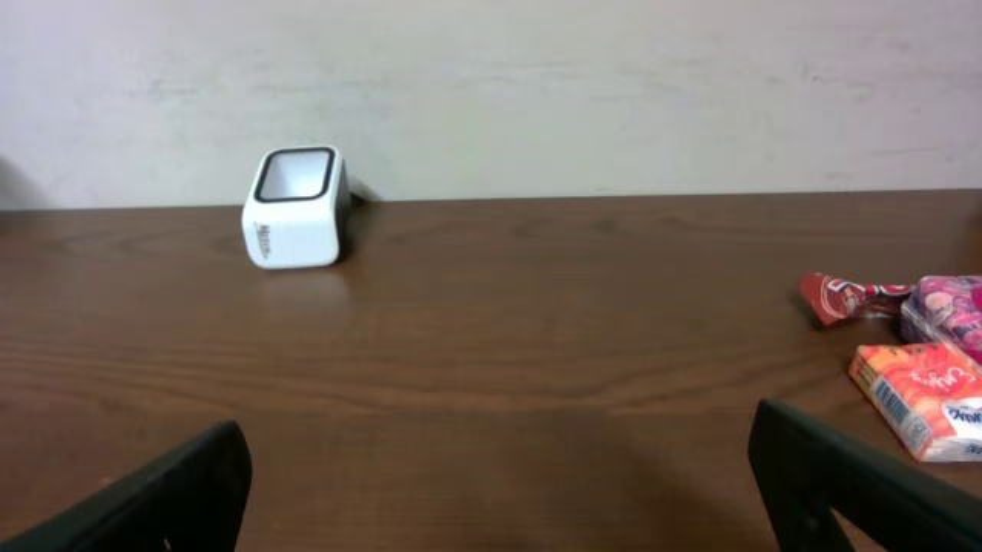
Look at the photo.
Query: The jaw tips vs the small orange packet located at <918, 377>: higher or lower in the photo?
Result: lower
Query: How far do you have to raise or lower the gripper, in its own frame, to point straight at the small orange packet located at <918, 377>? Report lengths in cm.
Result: down 10.6 cm
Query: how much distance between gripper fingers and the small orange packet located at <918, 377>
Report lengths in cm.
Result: 32.3 cm
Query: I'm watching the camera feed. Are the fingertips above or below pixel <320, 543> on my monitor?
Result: above
